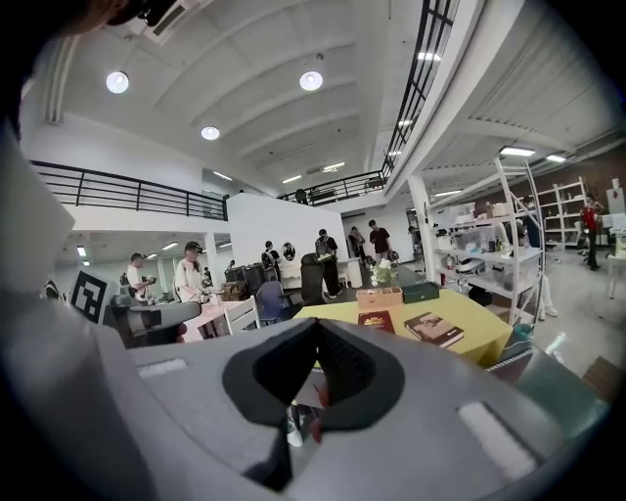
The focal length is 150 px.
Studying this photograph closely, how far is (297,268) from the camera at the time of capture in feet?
14.001

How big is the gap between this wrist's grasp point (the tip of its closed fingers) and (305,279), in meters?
2.028

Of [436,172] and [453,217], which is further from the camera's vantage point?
[436,172]

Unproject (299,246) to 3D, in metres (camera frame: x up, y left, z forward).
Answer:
(-0.003, 0.497, 4.239)

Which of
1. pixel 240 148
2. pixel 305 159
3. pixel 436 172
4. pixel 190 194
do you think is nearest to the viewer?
pixel 436 172

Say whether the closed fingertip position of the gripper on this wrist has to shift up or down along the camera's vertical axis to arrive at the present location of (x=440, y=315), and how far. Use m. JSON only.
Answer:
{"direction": "down", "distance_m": 0.317}

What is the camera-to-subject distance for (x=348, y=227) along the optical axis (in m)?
6.210

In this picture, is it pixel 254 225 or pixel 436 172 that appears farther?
pixel 254 225

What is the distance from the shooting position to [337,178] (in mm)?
8397

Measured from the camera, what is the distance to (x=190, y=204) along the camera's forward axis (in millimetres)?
3701

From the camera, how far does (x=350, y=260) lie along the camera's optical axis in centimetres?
361.6

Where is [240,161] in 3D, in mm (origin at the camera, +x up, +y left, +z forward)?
(3887, 3554, 5857)

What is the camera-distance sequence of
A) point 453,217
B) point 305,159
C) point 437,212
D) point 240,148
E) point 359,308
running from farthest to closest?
point 305,159 → point 240,148 → point 437,212 → point 453,217 → point 359,308

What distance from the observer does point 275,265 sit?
4247 mm

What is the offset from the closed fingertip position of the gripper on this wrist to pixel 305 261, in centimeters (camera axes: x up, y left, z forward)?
(-17.2, 15.4, 198.4)

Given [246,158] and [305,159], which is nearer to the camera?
[246,158]

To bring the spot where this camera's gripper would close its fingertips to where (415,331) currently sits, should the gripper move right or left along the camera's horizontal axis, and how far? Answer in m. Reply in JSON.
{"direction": "right", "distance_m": 0.445}

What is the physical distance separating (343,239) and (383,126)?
501.3 centimetres

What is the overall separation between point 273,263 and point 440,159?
5090 millimetres

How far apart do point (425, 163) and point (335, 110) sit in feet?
14.136

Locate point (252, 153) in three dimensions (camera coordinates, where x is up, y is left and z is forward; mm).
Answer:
(4270, 2950, 5842)

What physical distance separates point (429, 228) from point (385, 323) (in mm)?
2851

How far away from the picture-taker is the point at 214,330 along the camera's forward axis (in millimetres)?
1456

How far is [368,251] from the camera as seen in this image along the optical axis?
6.058 metres

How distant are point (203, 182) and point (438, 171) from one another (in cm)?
883.0

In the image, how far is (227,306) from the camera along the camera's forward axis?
4.829ft

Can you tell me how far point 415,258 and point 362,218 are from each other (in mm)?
2892
